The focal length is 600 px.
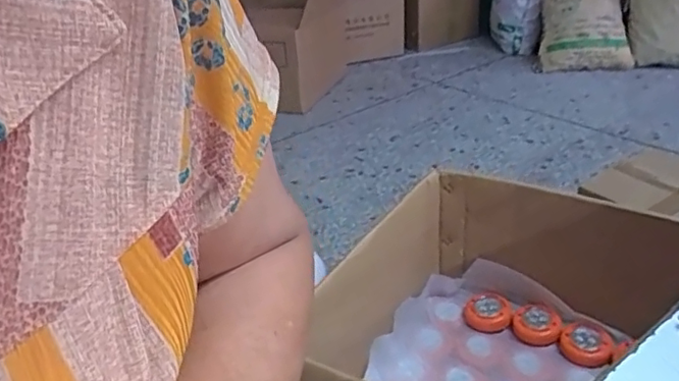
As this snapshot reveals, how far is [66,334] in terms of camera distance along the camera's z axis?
188 millimetres

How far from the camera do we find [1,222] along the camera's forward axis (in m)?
0.174

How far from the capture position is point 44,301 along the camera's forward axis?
0.182 m

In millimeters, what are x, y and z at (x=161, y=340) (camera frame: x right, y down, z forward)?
(-66, 55, 223)

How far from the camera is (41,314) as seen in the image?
0.597 feet

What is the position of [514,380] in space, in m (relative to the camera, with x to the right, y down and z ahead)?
(0.233, 0.253, 0.805)

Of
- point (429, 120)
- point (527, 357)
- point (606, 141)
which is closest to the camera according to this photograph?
point (527, 357)

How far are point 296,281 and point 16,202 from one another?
0.188 metres

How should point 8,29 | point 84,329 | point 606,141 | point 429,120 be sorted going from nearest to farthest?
point 8,29
point 84,329
point 606,141
point 429,120

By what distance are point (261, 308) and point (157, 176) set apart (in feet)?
0.404

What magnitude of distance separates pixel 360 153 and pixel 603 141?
3.062 feet

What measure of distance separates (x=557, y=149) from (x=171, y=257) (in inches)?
90.16

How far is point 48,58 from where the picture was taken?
17.8cm

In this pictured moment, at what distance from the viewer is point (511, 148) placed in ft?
7.669

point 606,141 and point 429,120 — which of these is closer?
point 606,141

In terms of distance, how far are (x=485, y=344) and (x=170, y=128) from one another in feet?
2.463

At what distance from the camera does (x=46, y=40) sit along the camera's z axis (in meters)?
0.177

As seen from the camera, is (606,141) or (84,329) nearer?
(84,329)

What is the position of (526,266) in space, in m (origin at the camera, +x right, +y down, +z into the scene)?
(0.274, 0.111, 0.886)

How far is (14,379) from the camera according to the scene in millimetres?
176

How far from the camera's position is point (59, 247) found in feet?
0.610

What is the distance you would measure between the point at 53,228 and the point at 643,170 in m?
1.466

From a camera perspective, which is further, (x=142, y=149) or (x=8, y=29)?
(x=142, y=149)
